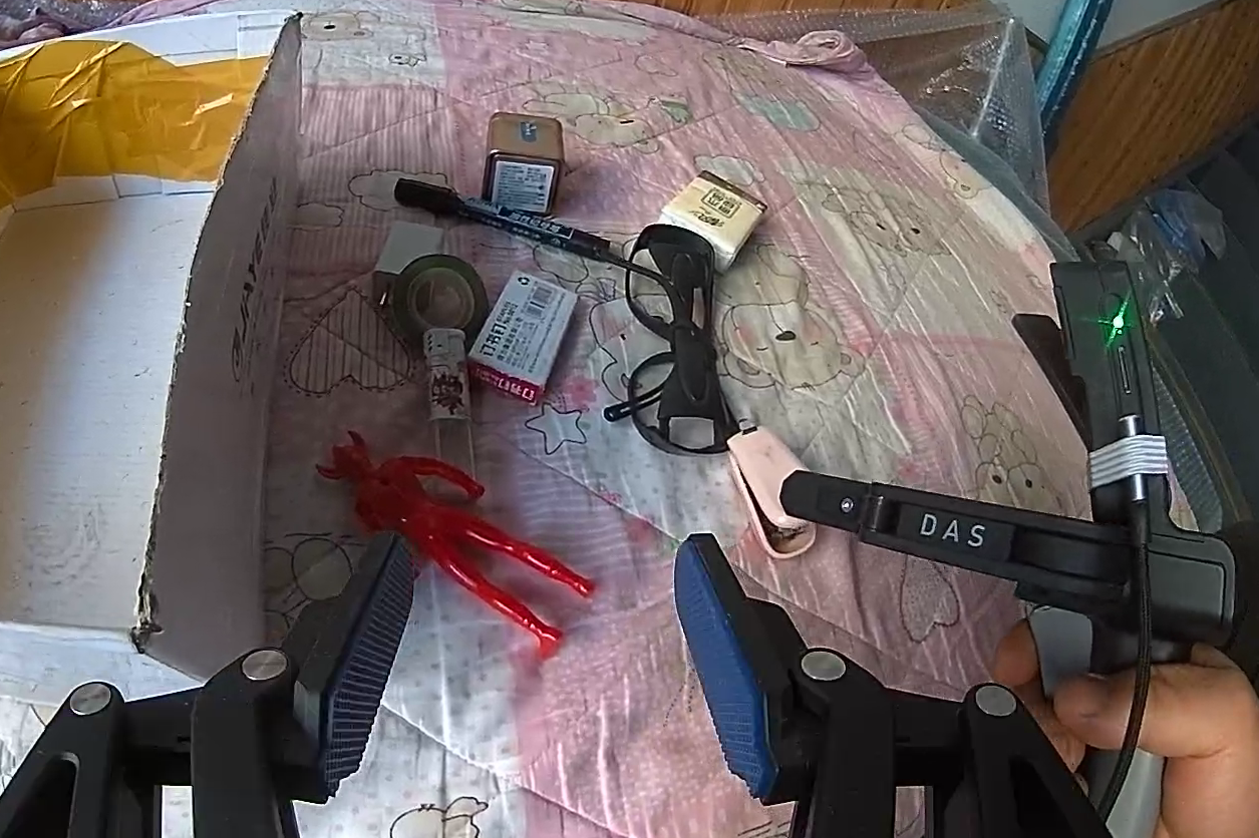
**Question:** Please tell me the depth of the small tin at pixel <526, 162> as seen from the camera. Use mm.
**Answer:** It's about 344 mm away.

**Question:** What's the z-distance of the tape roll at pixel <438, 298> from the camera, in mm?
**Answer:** I'd estimate 304 mm.

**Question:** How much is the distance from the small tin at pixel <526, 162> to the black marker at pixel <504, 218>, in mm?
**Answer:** Approximately 36 mm.

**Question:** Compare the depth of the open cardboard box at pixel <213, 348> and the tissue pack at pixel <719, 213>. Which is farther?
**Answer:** The tissue pack.

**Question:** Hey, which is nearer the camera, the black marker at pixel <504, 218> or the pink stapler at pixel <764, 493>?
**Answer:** That would be the pink stapler.

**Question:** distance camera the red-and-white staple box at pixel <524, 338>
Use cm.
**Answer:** The depth is 29.4 cm.

